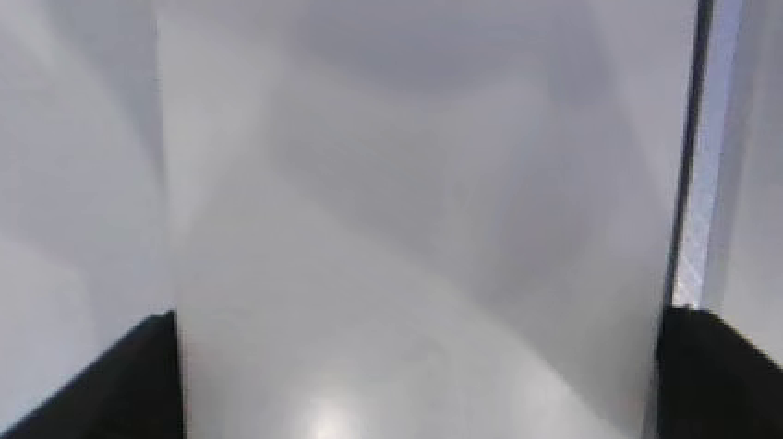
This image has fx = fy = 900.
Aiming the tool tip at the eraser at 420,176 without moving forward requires 0.0 cm to the left and 3.1 cm up.
